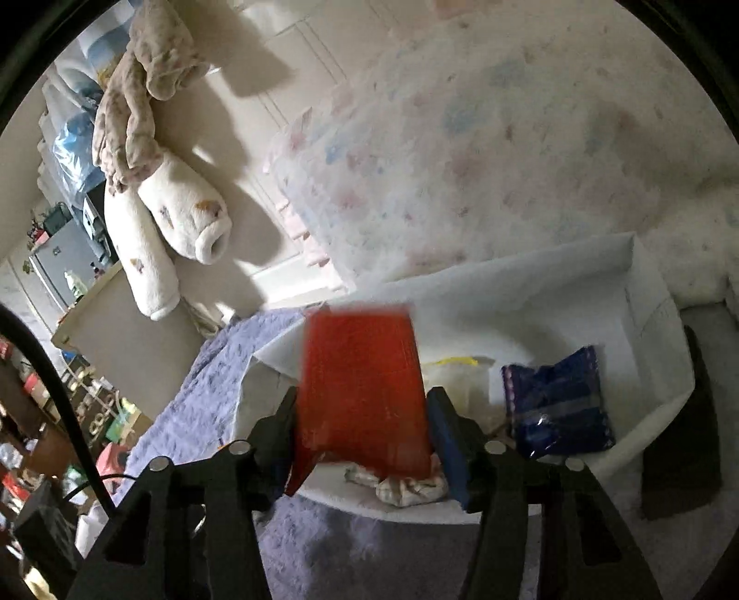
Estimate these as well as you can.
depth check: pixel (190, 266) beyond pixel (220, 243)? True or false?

True.

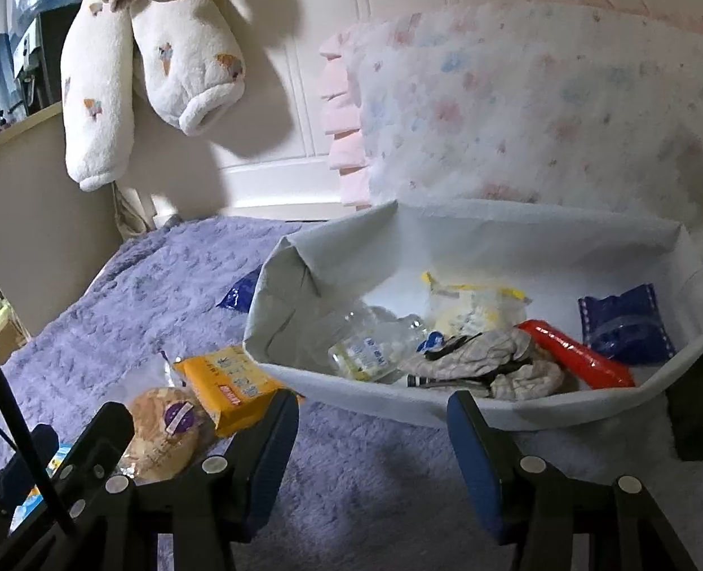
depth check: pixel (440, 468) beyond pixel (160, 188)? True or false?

False.

